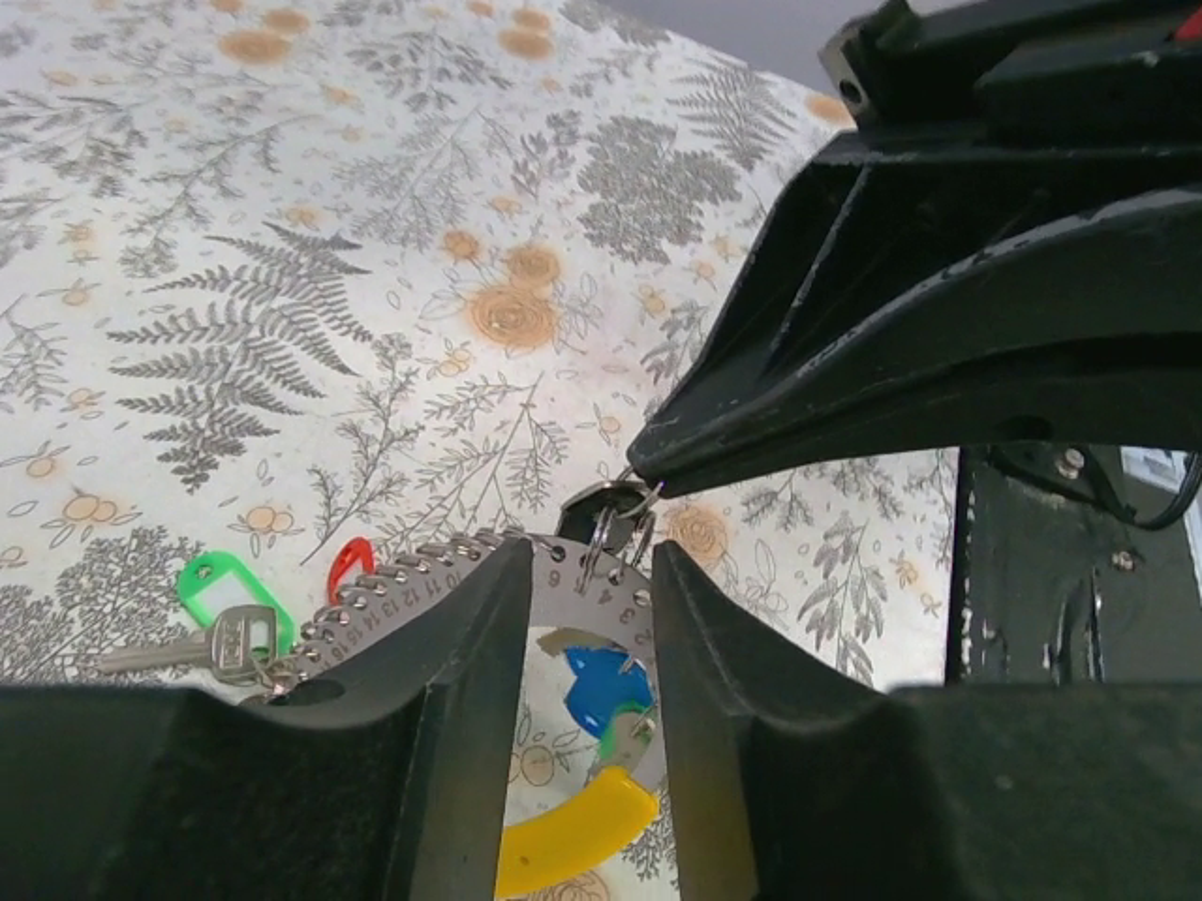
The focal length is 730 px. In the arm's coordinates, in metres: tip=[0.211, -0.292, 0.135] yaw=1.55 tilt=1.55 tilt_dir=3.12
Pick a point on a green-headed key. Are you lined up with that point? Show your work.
Green-headed key: at (226, 592)
Going straight down, the gripper lands at: (560, 618)
Offset right in the picture ≈ -0.102 m
Offset up in the picture ≈ 0.041 m
Picture right, in the arm's axes = (cos(yaw), sin(yaw)) = (cos(1.55), sin(1.55)) = (0.021, 1.000)
Picture up, in the arm's axes = (-sin(yaw), cos(yaw)) = (-1.000, 0.021)
Move = offset right × picture right + offset up × picture up = -0.102 × (0.021, 1.000) + 0.041 × (-1.000, 0.021) = (-0.043, -0.101) m
Goal = tip + move = (0.211, -0.292) + (-0.043, -0.101) = (0.168, -0.393) m
Distance to move = √((-0.043)² + (-0.101)²) = 0.110 m
Lined up (within 0.02 m)? 0.110 ≥ 0.02, so no
